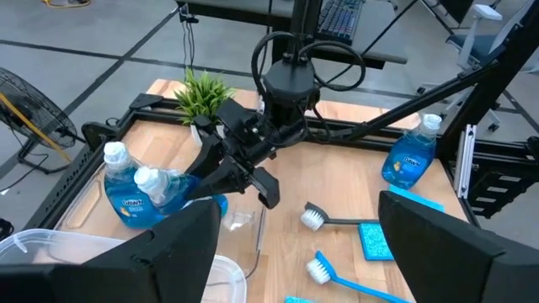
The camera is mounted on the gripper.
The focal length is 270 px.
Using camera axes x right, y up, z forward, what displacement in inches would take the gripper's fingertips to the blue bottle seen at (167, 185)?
[-5.3, -0.7, 8.4]
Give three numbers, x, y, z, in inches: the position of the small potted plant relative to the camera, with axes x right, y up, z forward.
[-5.1, 4.4, 20.3]
